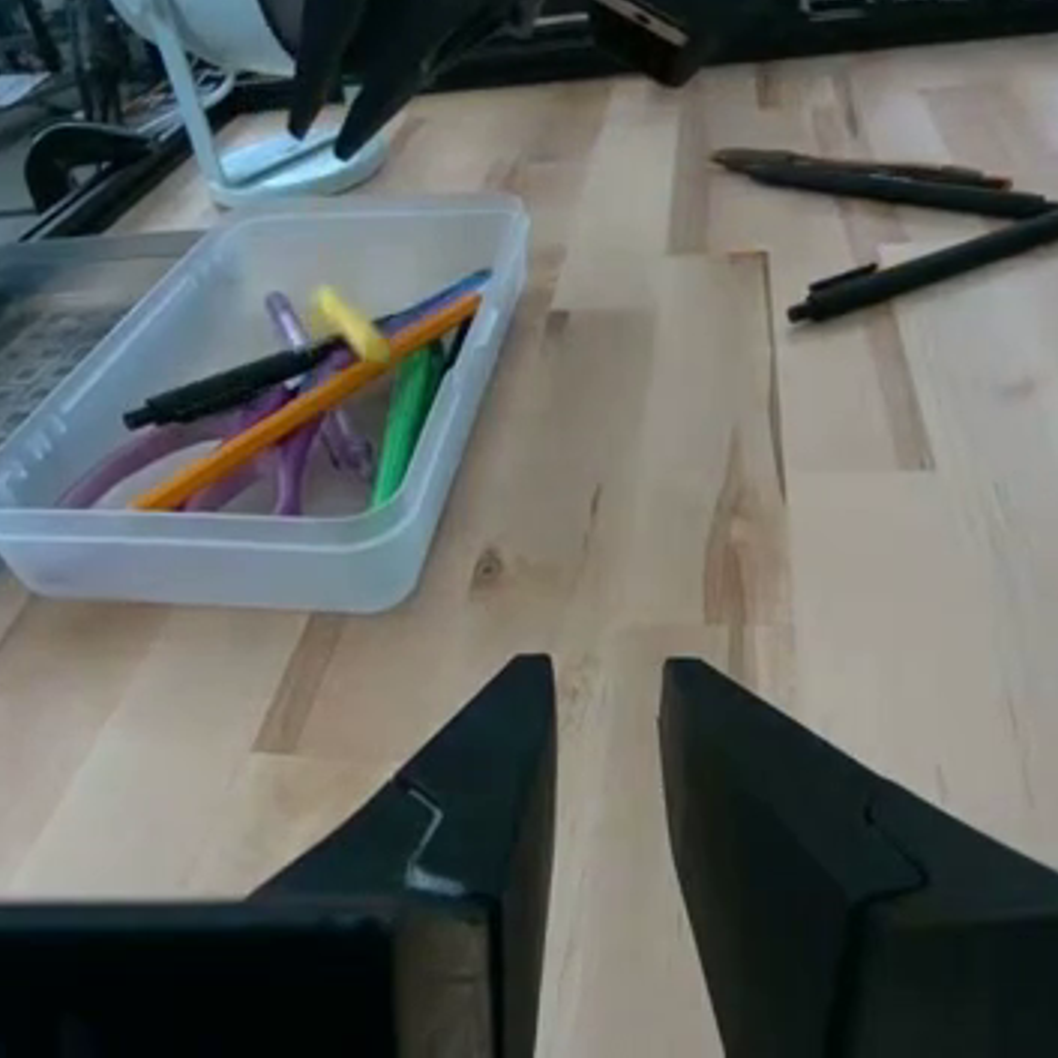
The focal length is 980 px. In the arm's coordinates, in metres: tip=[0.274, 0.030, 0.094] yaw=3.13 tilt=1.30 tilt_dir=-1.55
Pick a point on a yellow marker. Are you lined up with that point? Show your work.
Yellow marker: at (367, 340)
Going straight down, the gripper lands: below the picture
Gap right in the picture ≈ -0.071 m
Gap up in the picture ≈ 0.234 m
Picture right, in the arm's axes = (cos(yaw), sin(yaw)) = (cos(3.13), sin(3.13)) = (-1.000, 0.012)
Picture up, in the arm's axes = (-sin(yaw), cos(yaw)) = (-0.012, -1.000)
Move = gap right × picture right + gap up × picture up = -0.071 × (-1.000, 0.012) + 0.234 × (-0.012, -1.000) = (0.068, -0.235) m
New position = tip + move = (0.274, 0.030) + (0.068, -0.235) = (0.342, -0.205) m
Distance to move = √(0.068² + (-0.235)²) = 0.245 m
Lined up (within 0.02 m)? 0.245 ≥ 0.02, so no
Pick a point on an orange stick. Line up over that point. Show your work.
Orange stick: at (319, 400)
Going straight down, the gripper lands: below the picture
Gap right in the picture ≈ -0.083 m
Gap up in the picture ≈ 0.201 m
Picture right, in the arm's axes = (cos(yaw), sin(yaw)) = (cos(3.13), sin(3.13)) = (-1.000, 0.012)
Picture up, in the arm's axes = (-sin(yaw), cos(yaw)) = (-0.012, -1.000)
Move = gap right × picture right + gap up × picture up = -0.083 × (-1.000, 0.012) + 0.201 × (-0.012, -1.000) = (0.081, -0.202) m
New position = tip + move = (0.274, 0.030) + (0.081, -0.202) = (0.355, -0.172) m
Distance to move = √(0.081² + (-0.202)²) = 0.218 m
Lined up before the move (within 0.02 m)? 0.218 ≥ 0.02, so no
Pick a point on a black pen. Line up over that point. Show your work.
Black pen: at (858, 289)
Going straight down, the gripper lands: below the picture
Gap right in the picture ≈ 0.107 m
Gap up in the picture ≈ 0.264 m
Picture right, in the arm's axes = (cos(yaw), sin(yaw)) = (cos(3.13), sin(3.13)) = (-1.000, 0.012)
Picture up, in the arm's axes = (-sin(yaw), cos(yaw)) = (-0.012, -1.000)
Move = gap right × picture right + gap up × picture up = 0.107 × (-1.000, 0.012) + 0.264 × (-0.012, -1.000) = (-0.110, -0.263) m
New position = tip + move = (0.274, 0.030) + (-0.110, -0.263) = (0.164, -0.233) m
Distance to move = √((-0.110)² + (-0.263)²) = 0.285 m
Lined up before the move (within 0.02 m)? 0.285 ≥ 0.02, so no
